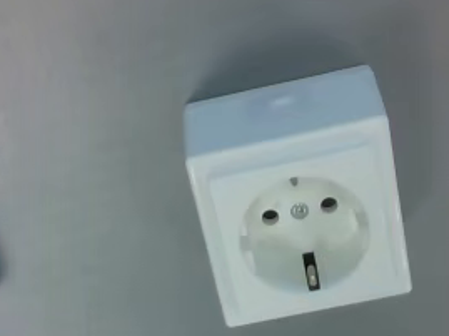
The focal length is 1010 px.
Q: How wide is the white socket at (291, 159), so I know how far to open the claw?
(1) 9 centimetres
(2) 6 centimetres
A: (2)
